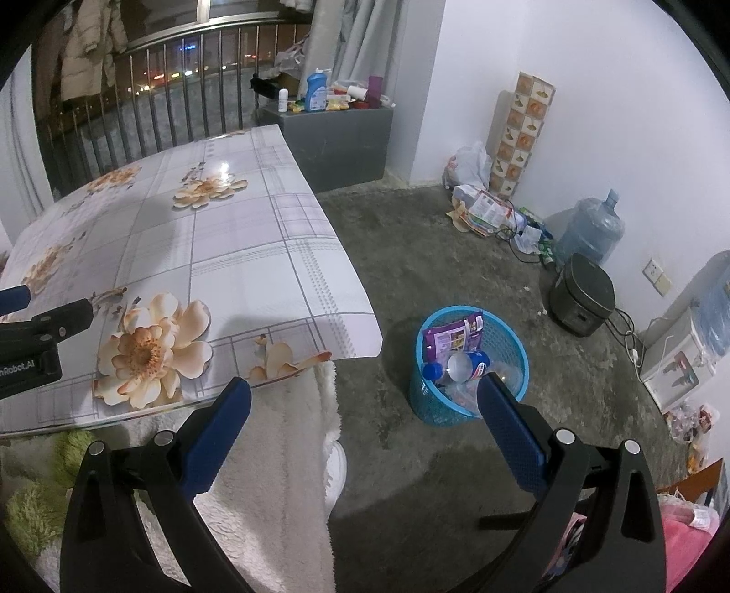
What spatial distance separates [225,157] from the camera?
1.339 ft

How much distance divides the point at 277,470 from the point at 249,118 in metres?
2.586

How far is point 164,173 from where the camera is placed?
1.214 feet

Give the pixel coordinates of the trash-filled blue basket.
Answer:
(425, 402)

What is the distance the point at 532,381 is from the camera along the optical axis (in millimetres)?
720

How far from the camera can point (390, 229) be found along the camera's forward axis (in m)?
1.117

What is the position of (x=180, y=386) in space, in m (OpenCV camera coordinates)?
(-0.127, 0.059, 0.161)

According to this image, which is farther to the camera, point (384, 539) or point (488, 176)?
point (488, 176)

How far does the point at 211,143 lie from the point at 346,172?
89.4 cm

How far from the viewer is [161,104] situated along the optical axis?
1.382 metres

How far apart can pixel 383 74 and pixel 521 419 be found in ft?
5.558

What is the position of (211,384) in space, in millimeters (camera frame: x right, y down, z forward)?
(-103, 56, 167)

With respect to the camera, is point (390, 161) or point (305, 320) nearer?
point (305, 320)

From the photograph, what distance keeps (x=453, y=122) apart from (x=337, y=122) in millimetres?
616

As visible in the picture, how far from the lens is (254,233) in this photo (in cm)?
27.3

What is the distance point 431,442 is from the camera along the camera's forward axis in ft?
1.967

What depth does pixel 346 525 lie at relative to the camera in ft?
1.522

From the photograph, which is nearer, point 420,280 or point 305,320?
point 305,320
